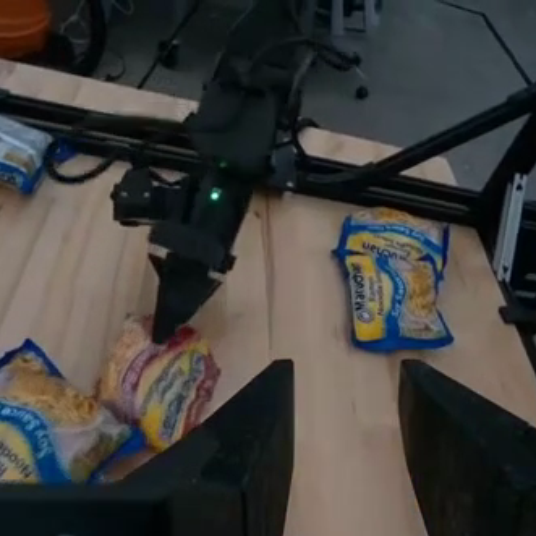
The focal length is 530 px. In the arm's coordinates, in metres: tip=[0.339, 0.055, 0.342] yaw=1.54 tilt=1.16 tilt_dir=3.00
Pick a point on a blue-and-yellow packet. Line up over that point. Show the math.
Blue-and-yellow packet: at (5, 425)
Where the gripper would land: below the picture
Offset right in the picture ≈ -0.170 m
Offset up in the picture ≈ 0.147 m
Picture right, in the arm's axes = (cos(yaw), sin(yaw)) = (cos(1.54), sin(1.54)) = (0.031, 1.000)
Picture up, in the arm's axes = (-sin(yaw), cos(yaw)) = (-1.000, 0.031)
Move = offset right × picture right + offset up × picture up = -0.170 × (0.031, 1.000) + 0.147 × (-1.000, 0.031) = (-0.152, -0.165) m
Goal = tip + move = (0.339, 0.055) + (-0.152, -0.165) = (0.187, -0.110) m
Distance to move = √((-0.152)² + (-0.165)²) = 0.224 m
Lined up already (within 0.02 m)? 0.224 ≥ 0.02, so no
